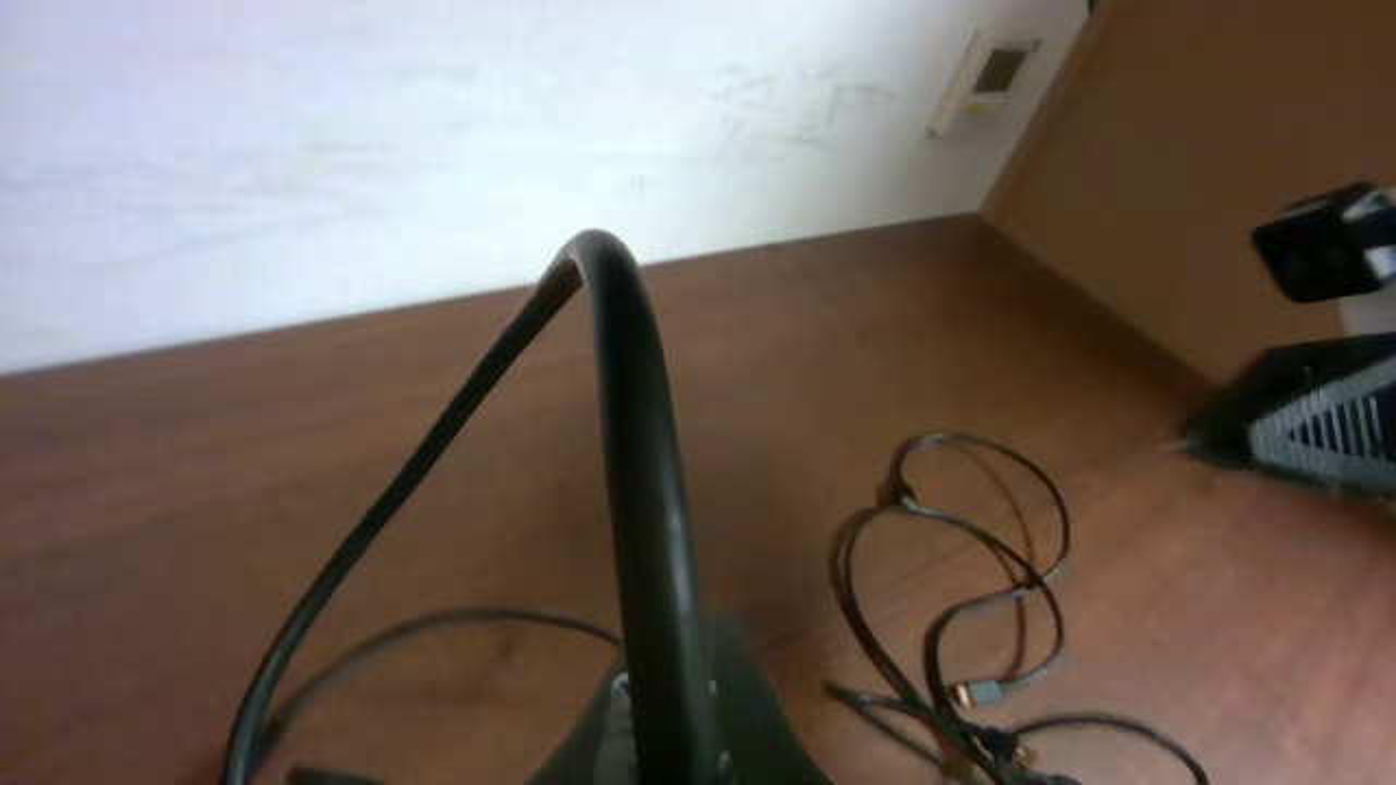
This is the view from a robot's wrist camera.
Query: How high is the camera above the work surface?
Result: 411 mm
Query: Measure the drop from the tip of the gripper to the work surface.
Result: 325 mm
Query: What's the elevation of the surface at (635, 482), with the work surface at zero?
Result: 360 mm
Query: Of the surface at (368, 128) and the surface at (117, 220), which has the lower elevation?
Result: the surface at (117, 220)
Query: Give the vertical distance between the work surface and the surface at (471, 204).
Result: 92 mm
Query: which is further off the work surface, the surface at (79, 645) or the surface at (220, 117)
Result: the surface at (220, 117)
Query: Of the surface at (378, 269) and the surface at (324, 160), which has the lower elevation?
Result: the surface at (378, 269)
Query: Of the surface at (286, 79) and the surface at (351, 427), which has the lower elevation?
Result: the surface at (351, 427)
